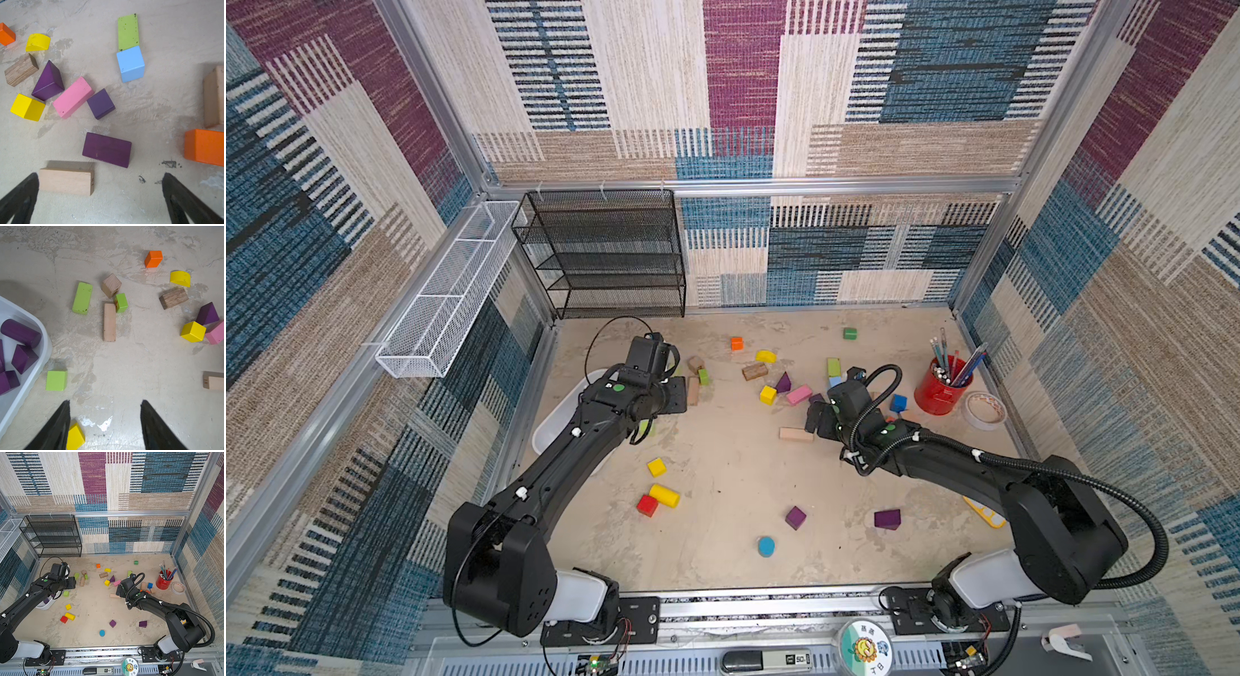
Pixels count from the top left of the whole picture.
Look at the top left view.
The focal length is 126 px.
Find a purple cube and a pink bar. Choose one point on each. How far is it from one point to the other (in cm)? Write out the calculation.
Purple cube: at (100, 103), depth ≈ 17.6 cm
Pink bar: at (73, 97), depth ≈ 19.0 cm
Difference in the image plane ≈ 4.3 cm
Depth difference = 19.0 - 17.6 = 1.4 cm
Total distance = sqrt(difference in the image plane^2 + depth difference^2) = sqrt(4.3^2 + 1.4^2) = 4.5 cm
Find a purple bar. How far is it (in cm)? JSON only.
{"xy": [106, 150], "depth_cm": 16.0}
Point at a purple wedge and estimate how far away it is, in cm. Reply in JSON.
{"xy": [49, 81], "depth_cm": 19.0}
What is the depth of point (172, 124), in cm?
16.0
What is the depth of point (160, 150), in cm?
15.7
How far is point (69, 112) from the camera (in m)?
0.191
